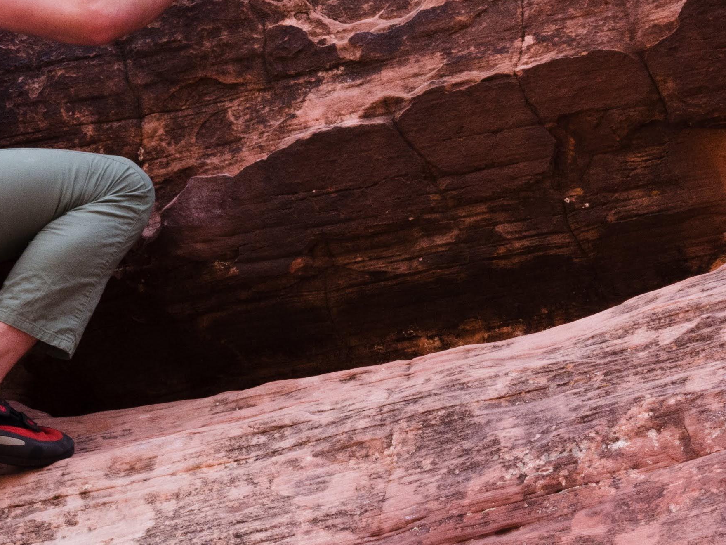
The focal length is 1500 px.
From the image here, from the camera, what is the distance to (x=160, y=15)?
16.1ft

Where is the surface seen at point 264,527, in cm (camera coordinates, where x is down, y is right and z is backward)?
(65, -25, -385)

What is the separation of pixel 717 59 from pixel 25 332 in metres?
2.27

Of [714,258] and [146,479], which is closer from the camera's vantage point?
[146,479]

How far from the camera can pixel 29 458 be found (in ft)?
13.9

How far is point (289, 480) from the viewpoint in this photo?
157 inches

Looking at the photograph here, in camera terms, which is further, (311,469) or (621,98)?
(621,98)

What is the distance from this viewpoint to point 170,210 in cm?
487

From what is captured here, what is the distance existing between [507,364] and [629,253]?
105 centimetres

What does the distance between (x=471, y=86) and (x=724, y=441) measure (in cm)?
155

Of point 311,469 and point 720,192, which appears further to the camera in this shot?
point 720,192

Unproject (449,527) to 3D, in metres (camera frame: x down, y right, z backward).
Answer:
(0.62, 0.21, -3.72)

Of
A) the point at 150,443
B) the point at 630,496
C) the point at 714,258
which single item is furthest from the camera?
the point at 714,258

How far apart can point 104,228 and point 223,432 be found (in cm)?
67

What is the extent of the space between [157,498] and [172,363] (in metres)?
1.25

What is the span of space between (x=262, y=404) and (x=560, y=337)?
887 millimetres

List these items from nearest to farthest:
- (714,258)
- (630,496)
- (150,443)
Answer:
1. (630,496)
2. (150,443)
3. (714,258)

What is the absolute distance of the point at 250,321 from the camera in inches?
201

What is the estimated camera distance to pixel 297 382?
4.59 metres

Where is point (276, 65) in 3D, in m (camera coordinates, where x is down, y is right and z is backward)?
(-0.67, -0.28, -4.88)

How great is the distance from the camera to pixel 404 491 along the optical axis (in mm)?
3845

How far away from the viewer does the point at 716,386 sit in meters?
3.81

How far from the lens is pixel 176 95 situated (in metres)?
4.94
